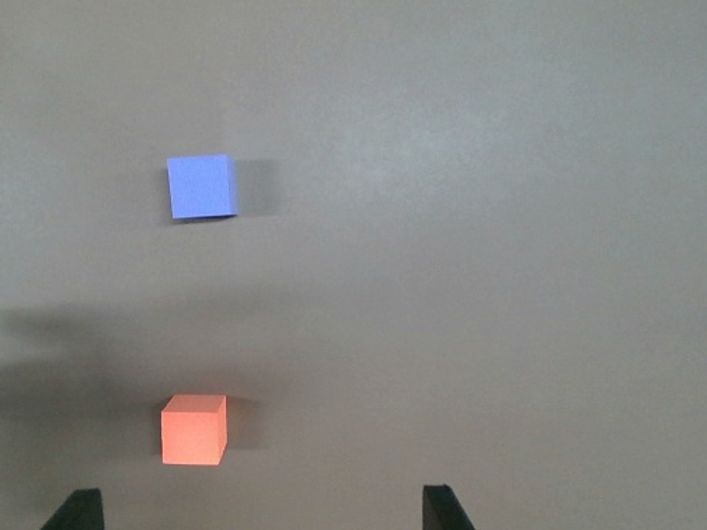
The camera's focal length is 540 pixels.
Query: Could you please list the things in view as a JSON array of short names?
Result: ["blue block", "orange block", "grey surface", "two dark gripper fingertips"]
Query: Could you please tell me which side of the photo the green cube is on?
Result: There is no green cube in view; the cubes here are blue and orange, and both are on the left side.
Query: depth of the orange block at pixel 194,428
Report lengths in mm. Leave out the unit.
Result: 581
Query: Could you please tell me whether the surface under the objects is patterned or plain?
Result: The surface is plain grey, with no printed pattern and only some soft shadows and a faint sheen.
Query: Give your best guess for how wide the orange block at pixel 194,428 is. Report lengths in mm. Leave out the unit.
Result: 73
